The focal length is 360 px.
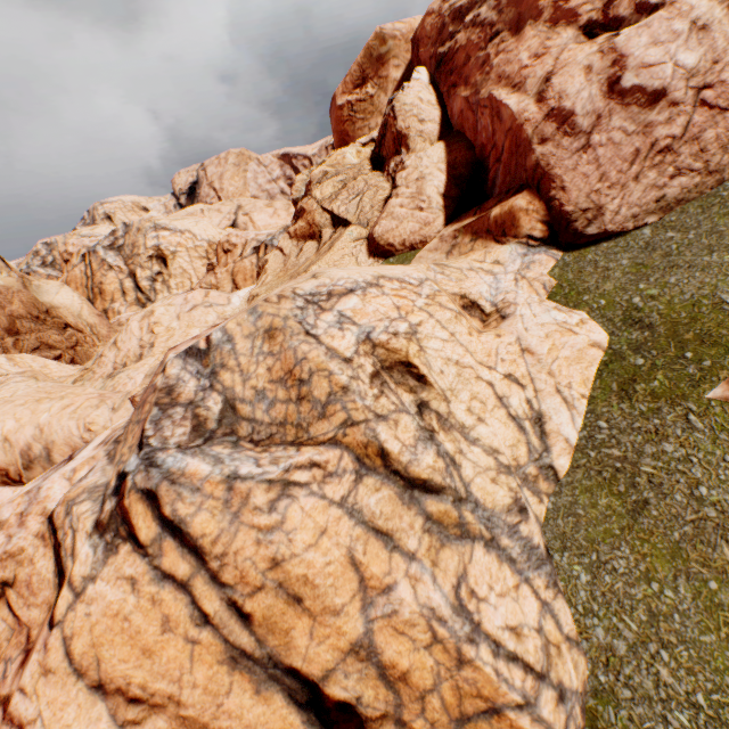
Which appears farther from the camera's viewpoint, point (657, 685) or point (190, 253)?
point (190, 253)

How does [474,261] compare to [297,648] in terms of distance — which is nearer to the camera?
[297,648]

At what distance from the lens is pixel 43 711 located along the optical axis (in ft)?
9.74

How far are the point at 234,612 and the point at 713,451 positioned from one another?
13.7 ft

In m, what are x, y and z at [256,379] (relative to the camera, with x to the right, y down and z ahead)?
(-1.02, 0.15, 3.46)

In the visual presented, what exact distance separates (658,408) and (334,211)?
7.63 m

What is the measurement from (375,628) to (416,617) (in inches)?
12.5

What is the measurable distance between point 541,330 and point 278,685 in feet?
14.1

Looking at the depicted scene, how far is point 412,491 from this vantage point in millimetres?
3027

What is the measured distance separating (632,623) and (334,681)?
2353 mm

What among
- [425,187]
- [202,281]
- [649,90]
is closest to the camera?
[649,90]

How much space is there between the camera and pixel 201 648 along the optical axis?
284 cm

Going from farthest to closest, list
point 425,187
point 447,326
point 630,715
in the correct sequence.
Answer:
point 425,187, point 447,326, point 630,715

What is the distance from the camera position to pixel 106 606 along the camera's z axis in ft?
9.78

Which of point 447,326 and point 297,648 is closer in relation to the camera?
point 297,648

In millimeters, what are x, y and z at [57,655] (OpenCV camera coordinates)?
(-2543, 2411, 3020)

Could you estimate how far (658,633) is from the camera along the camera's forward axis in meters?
2.75

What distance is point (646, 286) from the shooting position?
4340 millimetres

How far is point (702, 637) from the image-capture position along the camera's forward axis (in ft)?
8.71

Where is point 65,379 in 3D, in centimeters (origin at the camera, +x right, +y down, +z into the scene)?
(-941, 48, 1148)

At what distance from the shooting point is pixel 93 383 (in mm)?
10742

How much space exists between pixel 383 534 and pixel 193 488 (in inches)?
60.9

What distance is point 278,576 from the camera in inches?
109
